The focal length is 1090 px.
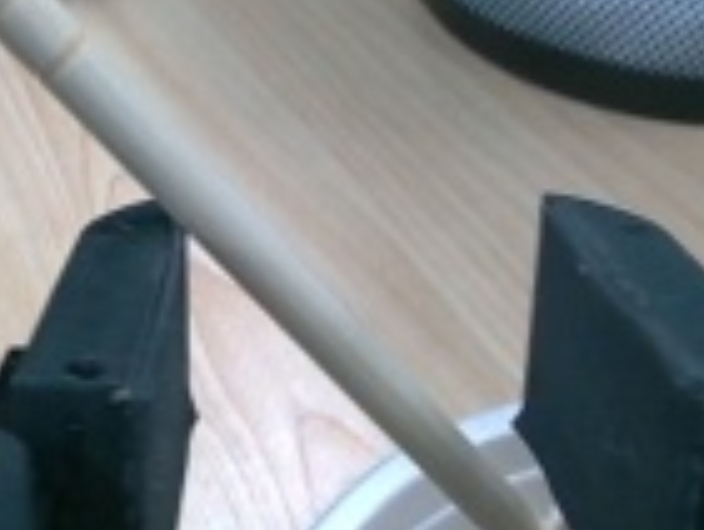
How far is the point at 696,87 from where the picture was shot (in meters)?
0.312

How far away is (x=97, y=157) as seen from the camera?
1.015ft

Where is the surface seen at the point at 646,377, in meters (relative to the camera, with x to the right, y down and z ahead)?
(0.022, 0.008, 0.083)

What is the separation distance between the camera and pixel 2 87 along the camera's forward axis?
335 millimetres

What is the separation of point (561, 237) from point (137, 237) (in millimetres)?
38

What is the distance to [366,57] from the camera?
34.6 cm

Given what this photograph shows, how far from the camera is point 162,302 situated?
0.084m

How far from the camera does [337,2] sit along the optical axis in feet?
1.211

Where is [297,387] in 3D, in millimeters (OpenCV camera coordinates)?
(-13, 28, 251)

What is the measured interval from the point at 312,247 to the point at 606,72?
10.4cm

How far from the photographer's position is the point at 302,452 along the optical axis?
0.239 meters

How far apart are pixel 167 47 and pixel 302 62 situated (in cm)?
4.6

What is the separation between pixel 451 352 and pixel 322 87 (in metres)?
0.112

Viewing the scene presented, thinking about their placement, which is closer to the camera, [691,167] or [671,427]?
[671,427]

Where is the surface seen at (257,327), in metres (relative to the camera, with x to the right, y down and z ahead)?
(-0.024, 0.015, 0.264)

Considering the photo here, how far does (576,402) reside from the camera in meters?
0.097

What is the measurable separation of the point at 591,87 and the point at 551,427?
9.13 inches

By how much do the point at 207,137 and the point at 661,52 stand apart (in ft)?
0.431

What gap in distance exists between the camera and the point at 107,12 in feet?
1.206
